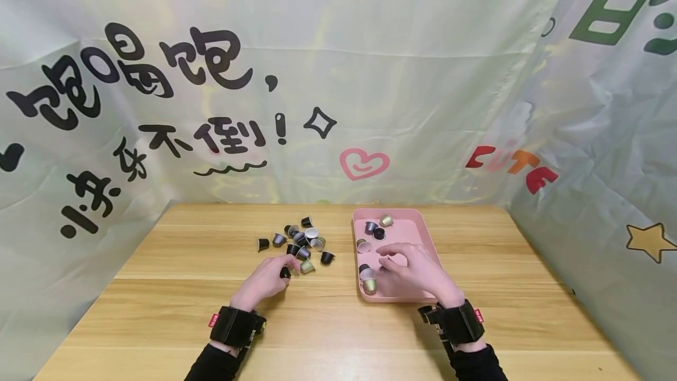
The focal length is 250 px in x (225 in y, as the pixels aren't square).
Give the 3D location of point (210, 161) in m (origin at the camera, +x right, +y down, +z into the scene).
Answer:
(-0.311, -0.081, 0.622)

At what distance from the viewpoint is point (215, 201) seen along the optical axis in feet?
2.505

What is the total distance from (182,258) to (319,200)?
1.266 ft

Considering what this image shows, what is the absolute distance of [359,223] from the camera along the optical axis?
2.225 feet

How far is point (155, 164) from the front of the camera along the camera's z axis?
0.628 meters

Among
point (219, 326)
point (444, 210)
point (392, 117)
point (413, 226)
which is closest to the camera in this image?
point (219, 326)

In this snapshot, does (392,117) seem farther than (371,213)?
No

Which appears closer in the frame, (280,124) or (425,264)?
(425,264)

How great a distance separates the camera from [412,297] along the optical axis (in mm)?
521

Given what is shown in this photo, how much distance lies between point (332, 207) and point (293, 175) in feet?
0.560

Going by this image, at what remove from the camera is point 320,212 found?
0.732m

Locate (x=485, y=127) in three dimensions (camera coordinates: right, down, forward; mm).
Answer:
(336, -154, 550)

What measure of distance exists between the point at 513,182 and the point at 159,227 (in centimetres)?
98.4

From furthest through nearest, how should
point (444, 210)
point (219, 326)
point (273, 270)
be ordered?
1. point (444, 210)
2. point (273, 270)
3. point (219, 326)

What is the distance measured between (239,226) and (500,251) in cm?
68.9

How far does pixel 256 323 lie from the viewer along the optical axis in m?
0.403

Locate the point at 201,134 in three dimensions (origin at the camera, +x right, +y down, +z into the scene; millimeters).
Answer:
(-300, -141, 561)

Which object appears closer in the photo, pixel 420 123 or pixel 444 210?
pixel 420 123

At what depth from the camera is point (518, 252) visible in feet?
2.042

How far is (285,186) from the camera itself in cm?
70.2

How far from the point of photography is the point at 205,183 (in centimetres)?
69.2

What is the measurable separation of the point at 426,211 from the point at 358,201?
0.675ft

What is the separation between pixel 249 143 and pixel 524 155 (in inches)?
26.46
